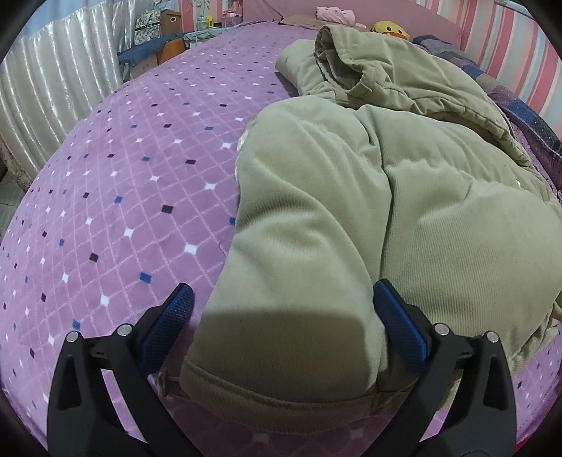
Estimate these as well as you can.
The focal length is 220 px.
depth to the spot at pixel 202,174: 6 inches.
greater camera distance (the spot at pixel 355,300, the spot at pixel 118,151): The spot at pixel 118,151.
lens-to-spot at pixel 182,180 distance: 6 inches.
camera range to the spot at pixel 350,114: 5 inches.
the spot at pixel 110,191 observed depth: 6 inches.
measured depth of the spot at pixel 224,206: 6 inches.
